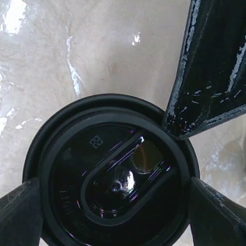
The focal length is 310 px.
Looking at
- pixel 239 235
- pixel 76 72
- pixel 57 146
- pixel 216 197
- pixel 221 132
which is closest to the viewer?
pixel 239 235

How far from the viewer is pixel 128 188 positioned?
139 millimetres

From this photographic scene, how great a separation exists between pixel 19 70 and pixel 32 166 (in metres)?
0.118

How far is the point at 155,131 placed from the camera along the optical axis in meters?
0.140

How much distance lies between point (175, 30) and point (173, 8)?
17 mm

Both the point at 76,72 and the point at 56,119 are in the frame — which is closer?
the point at 56,119

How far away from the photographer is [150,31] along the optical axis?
0.255 meters

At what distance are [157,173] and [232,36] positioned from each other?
66mm

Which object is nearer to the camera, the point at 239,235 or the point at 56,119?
the point at 239,235

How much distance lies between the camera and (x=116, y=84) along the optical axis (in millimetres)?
251

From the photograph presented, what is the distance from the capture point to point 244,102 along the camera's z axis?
0.127m

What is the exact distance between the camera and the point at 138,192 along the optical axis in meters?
0.139

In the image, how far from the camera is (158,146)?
0.143 metres

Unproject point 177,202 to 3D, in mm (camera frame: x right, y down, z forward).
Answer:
(26, 38, 143)

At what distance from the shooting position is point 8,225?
96mm

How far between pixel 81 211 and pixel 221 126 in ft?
0.565

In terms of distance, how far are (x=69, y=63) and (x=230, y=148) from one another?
0.156 meters

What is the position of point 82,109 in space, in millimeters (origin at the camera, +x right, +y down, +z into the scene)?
(-19, -6, 147)

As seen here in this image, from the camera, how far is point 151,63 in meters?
0.255

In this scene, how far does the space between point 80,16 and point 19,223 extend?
18.2 centimetres

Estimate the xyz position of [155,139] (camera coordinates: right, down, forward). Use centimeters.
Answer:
(1.5, 0.8, 14.2)

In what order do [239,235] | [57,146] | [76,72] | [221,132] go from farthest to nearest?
1. [221,132]
2. [76,72]
3. [57,146]
4. [239,235]

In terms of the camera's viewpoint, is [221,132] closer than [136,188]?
No
